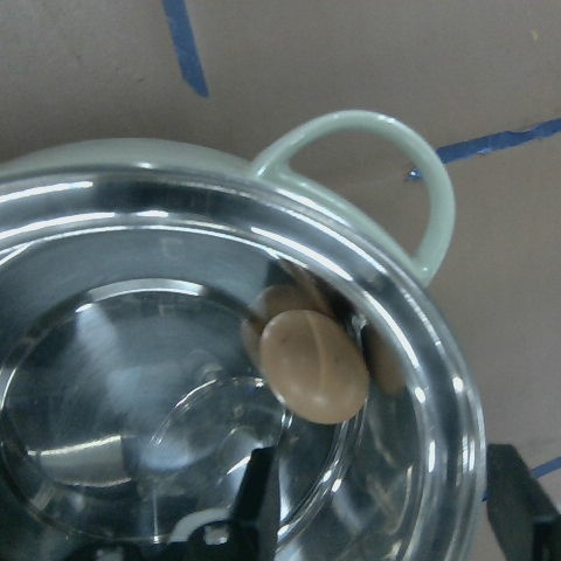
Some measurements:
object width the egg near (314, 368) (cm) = 4.4
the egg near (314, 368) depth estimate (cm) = 24.4
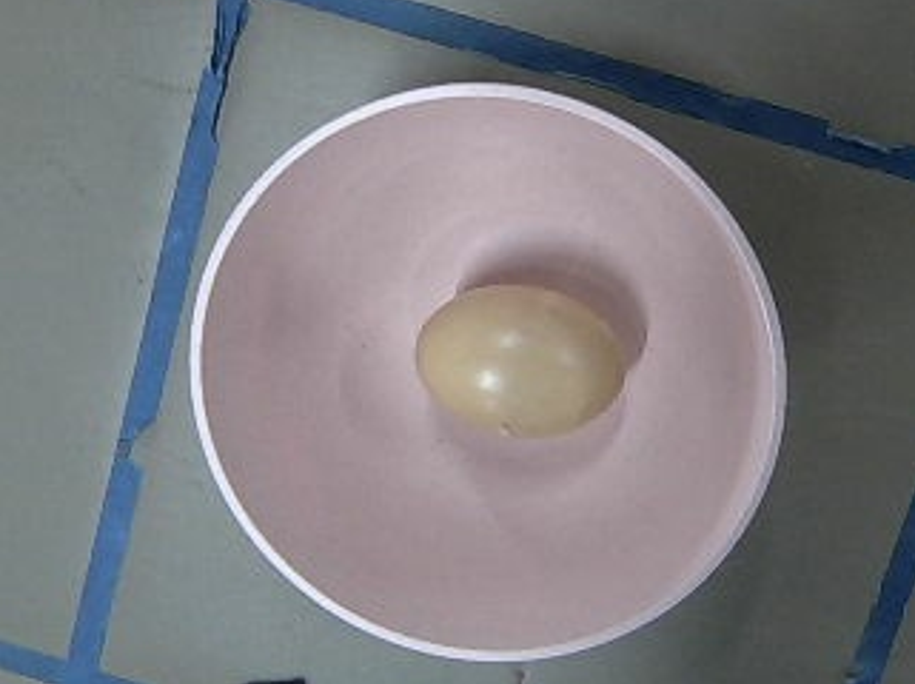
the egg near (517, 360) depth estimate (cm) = 34.8
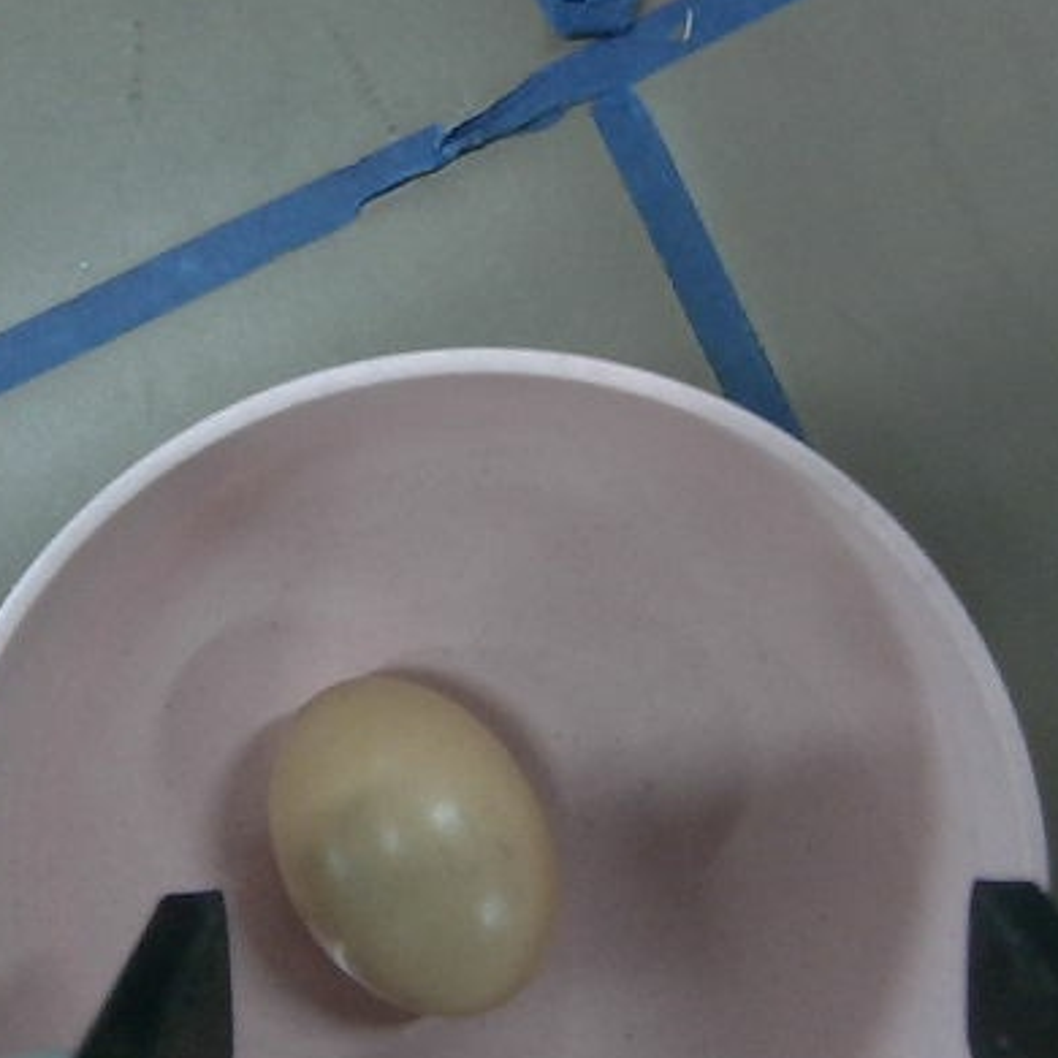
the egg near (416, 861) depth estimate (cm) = 19.2
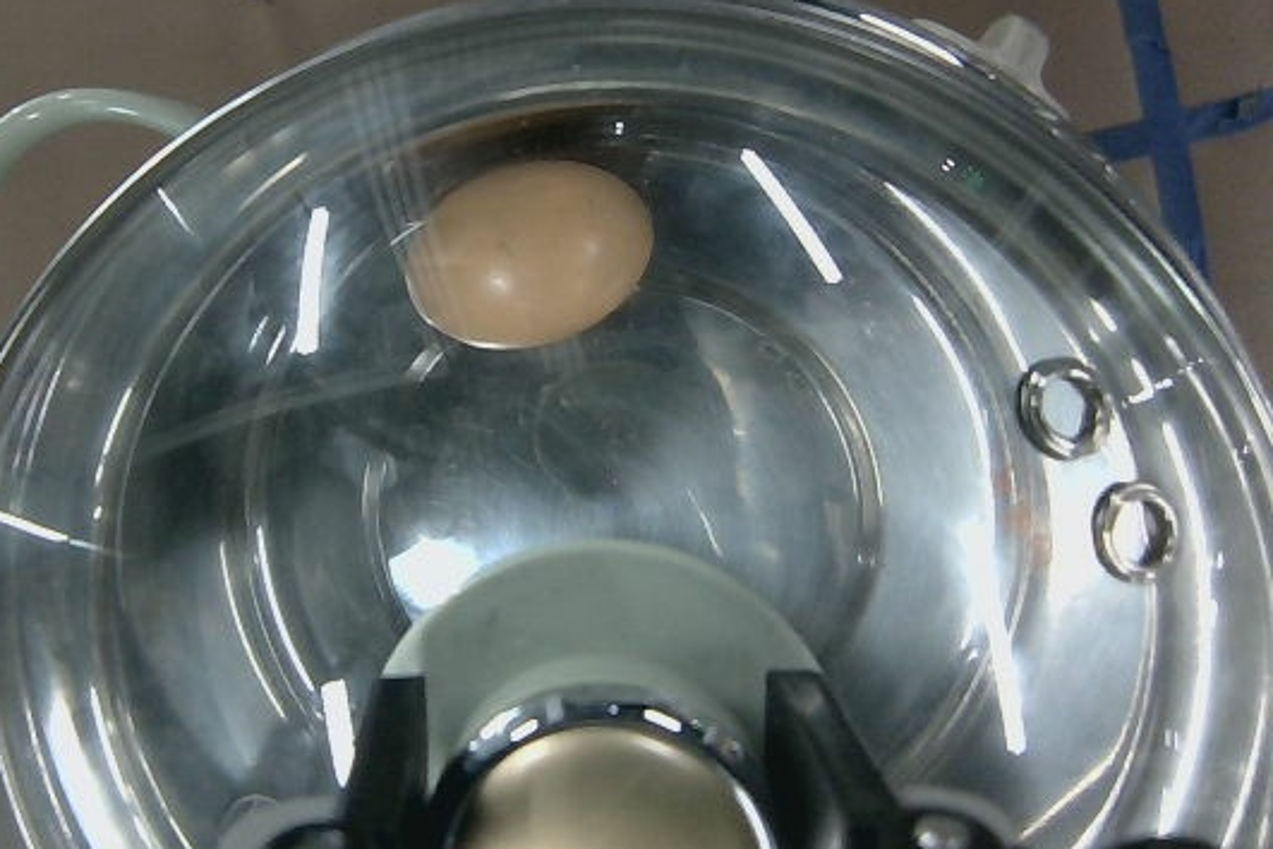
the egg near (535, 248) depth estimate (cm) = 24.9
